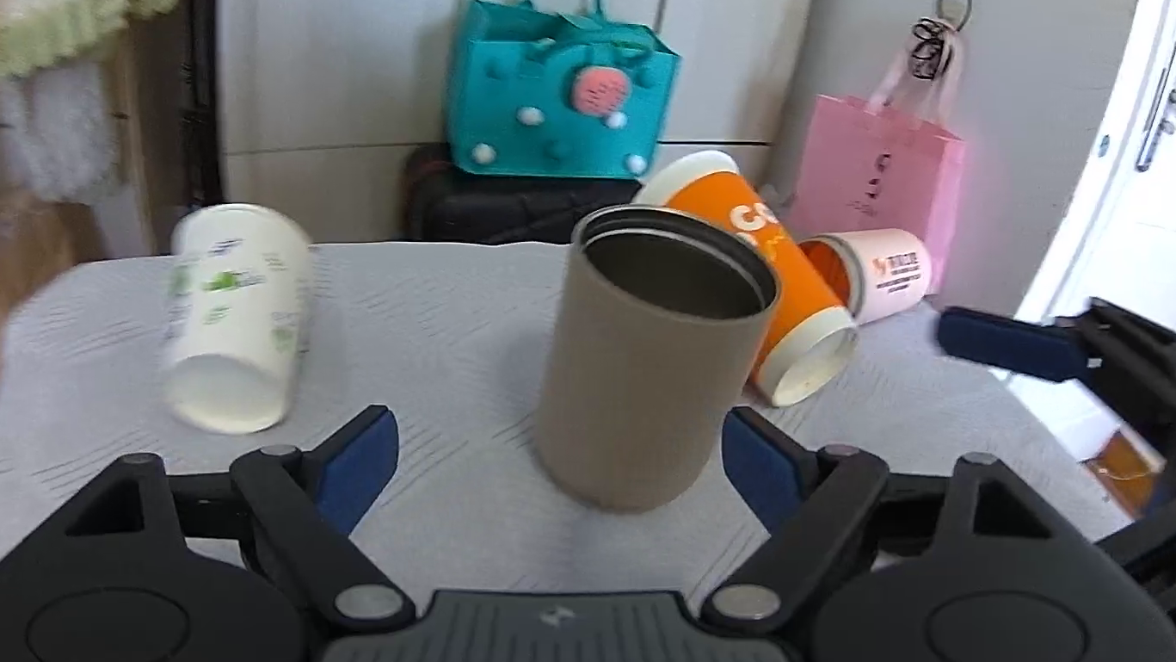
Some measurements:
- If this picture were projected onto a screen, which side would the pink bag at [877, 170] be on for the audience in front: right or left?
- right
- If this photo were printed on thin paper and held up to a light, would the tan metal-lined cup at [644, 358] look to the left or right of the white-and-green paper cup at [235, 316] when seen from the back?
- left
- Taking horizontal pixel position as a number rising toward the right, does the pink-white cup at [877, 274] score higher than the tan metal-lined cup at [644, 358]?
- yes
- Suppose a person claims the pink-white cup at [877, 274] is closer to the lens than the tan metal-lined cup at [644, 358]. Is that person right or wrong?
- wrong
